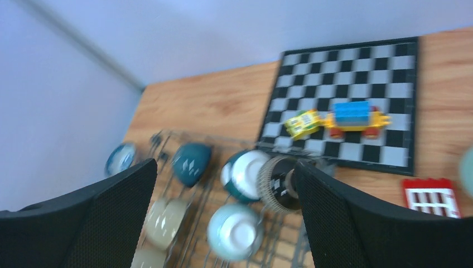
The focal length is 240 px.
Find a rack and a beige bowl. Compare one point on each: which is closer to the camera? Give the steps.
Rack: at (284, 250), depth ≈ 46.2 cm
Beige bowl: at (166, 213), depth ≈ 52.1 cm
Compare the depths: 46.2 < 52.1
Answer: rack
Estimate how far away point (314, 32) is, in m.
0.593
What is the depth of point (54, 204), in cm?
7.9
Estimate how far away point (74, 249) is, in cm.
7.4
